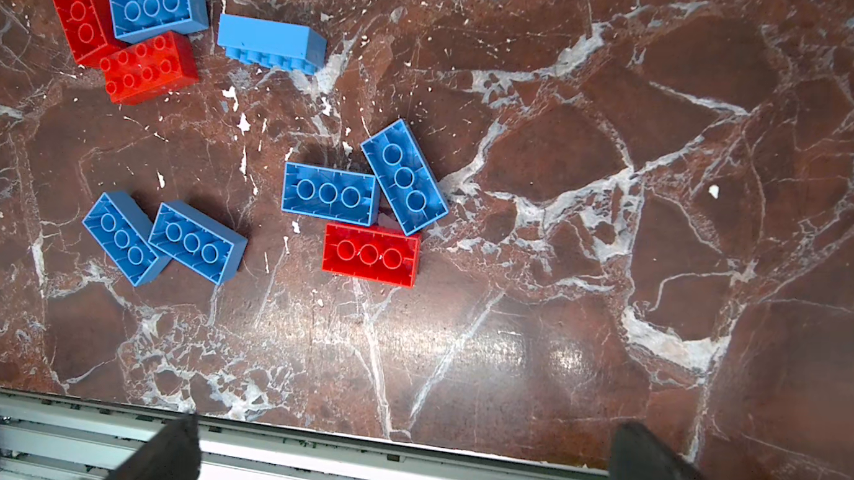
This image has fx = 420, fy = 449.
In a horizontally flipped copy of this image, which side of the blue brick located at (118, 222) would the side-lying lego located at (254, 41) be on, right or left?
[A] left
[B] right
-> A
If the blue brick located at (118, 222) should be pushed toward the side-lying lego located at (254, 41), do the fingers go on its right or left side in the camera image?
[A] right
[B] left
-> B
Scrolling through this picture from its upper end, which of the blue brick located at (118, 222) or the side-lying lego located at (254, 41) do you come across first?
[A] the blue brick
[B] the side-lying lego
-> B
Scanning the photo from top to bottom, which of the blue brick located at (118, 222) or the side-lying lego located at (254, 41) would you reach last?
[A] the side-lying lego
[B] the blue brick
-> B
